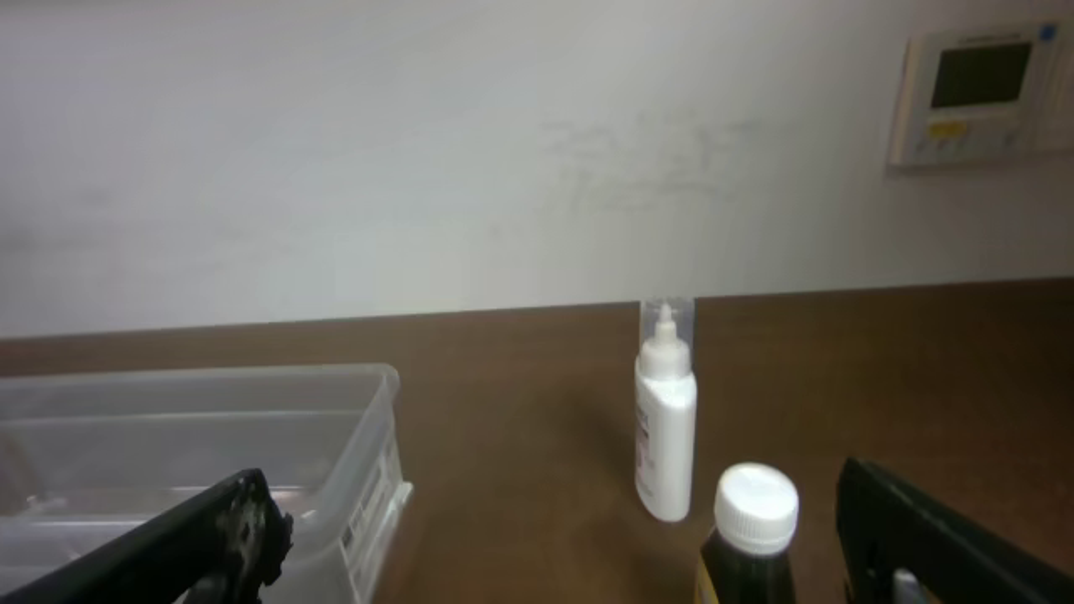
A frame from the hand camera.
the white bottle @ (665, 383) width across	3 centimetres
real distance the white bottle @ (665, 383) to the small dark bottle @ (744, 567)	11 centimetres
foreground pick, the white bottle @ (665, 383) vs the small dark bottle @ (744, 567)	the small dark bottle
